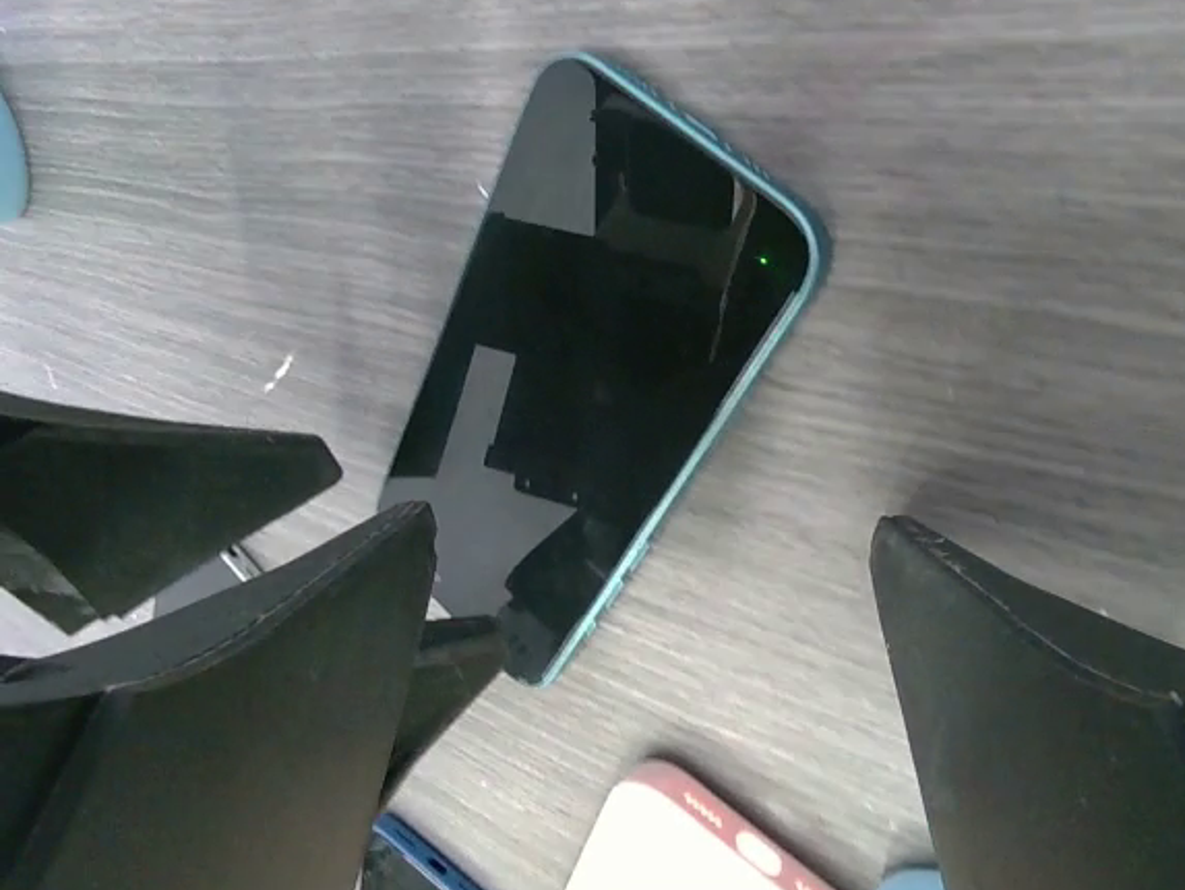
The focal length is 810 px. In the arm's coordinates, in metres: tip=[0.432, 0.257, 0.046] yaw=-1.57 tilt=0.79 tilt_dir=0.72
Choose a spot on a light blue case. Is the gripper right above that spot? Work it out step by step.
Light blue case: at (623, 79)
Where the gripper would land: (725, 484)
Offset right in the image ≈ -0.020 m
Offset up in the image ≈ 0.080 m
Image right, in the arm's axes = (cos(yaw), sin(yaw)) = (cos(-1.57), sin(-1.57)) = (0.001, -1.000)
Image up, in the arm's axes = (-sin(yaw), cos(yaw)) = (1.000, 0.001)
Move = offset right × image right + offset up × image up = -0.020 × (0.001, -1.000) + 0.080 × (1.000, 0.001) = (0.080, 0.020) m
New position = tip + move = (0.432, 0.257) + (0.080, 0.020) = (0.512, 0.277) m
Length of the move = √(0.080² + 0.020²) = 0.082 m
Lined up (within 0.02 m)? 0.082 ≥ 0.02, so no
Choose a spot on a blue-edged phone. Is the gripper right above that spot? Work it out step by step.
Blue-edged phone: at (416, 888)
Where the gripper would land: (725, 484)
Offset right in the image ≈ -0.120 m
Offset up in the image ≈ -0.185 m
Image right, in the arm's axes = (cos(yaw), sin(yaw)) = (cos(-1.57), sin(-1.57)) = (0.001, -1.000)
Image up, in the arm's axes = (-sin(yaw), cos(yaw)) = (1.000, 0.001)
Move = offset right × image right + offset up × image up = -0.120 × (0.001, -1.000) + (-0.185) × (1.000, 0.001) = (-0.185, 0.120) m
New position = tip + move = (0.432, 0.257) + (-0.185, 0.120) = (0.247, 0.377) m
Length of the move = √((-0.185)² + 0.120²) = 0.221 m
Lined up (within 0.02 m)? 0.221 ≥ 0.02, so no
